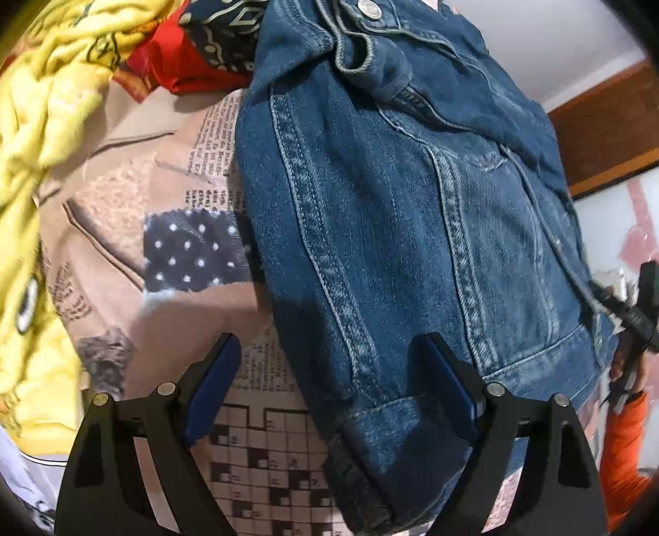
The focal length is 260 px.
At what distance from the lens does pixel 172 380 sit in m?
0.095

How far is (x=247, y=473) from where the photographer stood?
0.300 ft

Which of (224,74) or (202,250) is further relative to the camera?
(224,74)

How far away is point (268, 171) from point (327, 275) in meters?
0.053

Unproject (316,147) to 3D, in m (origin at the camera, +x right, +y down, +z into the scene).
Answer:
(-0.006, -0.056, 0.111)

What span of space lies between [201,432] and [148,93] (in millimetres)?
243

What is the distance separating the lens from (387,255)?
109 mm

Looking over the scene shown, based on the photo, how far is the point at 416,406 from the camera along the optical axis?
9.7 cm

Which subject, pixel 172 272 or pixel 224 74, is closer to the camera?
pixel 172 272

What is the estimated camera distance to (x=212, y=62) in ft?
0.413

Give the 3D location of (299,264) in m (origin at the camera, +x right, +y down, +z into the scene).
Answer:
(-0.013, -0.002, 0.106)

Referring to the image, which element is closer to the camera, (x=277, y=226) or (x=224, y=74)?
(x=277, y=226)

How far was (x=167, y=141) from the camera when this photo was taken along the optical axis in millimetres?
115

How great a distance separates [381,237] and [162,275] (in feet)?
0.355

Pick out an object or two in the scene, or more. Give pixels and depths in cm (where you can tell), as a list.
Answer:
- orange sleeve (624, 442)
- patchwork newspaper-print cover (174, 232): 11.2 cm
- blue denim jacket (405, 198)

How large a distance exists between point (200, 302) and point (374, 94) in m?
0.144

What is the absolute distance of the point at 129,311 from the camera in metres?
0.102

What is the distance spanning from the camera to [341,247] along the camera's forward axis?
10.9 cm
